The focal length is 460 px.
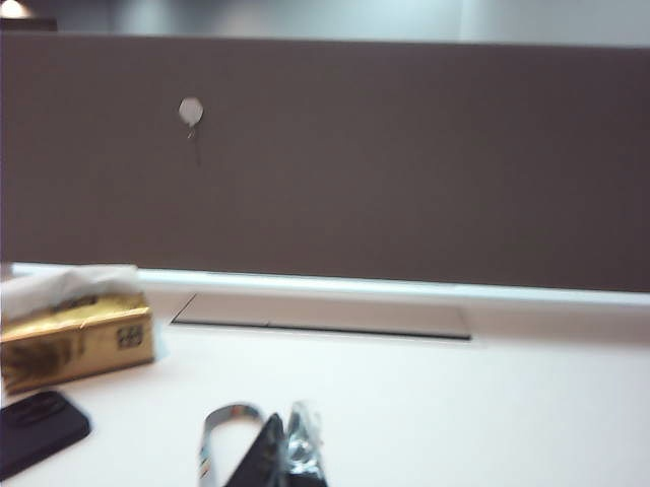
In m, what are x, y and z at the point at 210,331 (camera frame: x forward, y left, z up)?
(0.565, 0.147, -0.109)

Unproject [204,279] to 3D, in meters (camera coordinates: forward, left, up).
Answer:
(0.726, 0.198, -0.059)

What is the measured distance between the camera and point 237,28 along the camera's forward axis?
3913 mm

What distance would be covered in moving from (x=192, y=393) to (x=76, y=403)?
0.102 metres

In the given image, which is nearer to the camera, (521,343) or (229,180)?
(521,343)

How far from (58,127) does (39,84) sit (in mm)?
58

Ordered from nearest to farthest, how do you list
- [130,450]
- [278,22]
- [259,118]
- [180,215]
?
[130,450], [259,118], [180,215], [278,22]

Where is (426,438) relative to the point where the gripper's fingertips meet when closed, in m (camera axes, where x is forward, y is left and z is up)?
(0.299, -0.090, -0.130)

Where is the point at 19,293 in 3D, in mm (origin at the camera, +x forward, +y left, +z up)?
(445, 298, -50)

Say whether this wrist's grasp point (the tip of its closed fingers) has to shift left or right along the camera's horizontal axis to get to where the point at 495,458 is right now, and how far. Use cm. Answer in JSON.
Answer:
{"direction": "right", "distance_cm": 14.2}

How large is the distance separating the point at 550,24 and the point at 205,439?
2.305 metres

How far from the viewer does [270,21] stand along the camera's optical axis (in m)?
3.784

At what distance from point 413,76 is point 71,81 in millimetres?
448

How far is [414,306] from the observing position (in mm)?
650

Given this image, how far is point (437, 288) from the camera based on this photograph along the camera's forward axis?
2.360ft

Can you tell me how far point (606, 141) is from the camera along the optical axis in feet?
1.948

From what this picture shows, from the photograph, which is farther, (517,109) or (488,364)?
(517,109)

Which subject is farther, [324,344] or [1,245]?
[1,245]

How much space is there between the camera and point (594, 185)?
24.11 inches

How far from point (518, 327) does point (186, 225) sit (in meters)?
0.475

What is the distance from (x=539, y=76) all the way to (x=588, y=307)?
333 millimetres

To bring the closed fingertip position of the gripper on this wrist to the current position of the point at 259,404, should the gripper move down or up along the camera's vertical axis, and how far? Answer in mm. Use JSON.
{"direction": "down", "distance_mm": 114}

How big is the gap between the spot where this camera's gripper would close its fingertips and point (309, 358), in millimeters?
424

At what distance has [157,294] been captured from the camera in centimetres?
66.5

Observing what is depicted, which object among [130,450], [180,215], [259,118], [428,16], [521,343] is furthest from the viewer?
[428,16]

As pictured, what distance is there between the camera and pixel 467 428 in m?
0.408

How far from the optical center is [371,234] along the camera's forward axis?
2.147 feet
